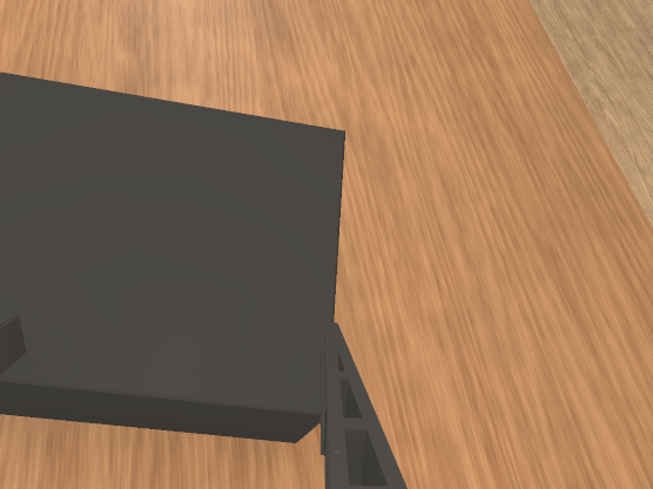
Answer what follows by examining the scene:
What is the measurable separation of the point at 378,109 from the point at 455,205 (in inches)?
3.47

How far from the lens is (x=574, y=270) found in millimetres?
297

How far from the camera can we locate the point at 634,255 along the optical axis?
31.1cm

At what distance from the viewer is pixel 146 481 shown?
0.203 meters

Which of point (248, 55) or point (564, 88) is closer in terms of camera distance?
point (248, 55)

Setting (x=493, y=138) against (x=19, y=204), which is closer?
(x=19, y=204)

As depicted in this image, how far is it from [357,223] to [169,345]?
0.159 meters

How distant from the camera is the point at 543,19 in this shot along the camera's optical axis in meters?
1.577

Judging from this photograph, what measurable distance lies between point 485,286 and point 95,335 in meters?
0.213

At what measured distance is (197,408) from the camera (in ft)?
0.504

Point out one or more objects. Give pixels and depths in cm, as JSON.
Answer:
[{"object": "box", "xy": [140, 255], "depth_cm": 16.1}]

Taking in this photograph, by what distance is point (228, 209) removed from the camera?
0.578ft

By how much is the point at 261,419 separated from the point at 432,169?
21.0 centimetres

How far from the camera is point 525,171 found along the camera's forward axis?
0.330m

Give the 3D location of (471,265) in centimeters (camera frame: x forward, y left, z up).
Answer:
(28.5, -8.7, -1.3)

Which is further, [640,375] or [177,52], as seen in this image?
[177,52]

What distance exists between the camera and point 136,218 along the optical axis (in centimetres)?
16.8

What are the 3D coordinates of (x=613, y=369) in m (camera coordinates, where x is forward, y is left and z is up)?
(0.269, -0.161, -0.071)
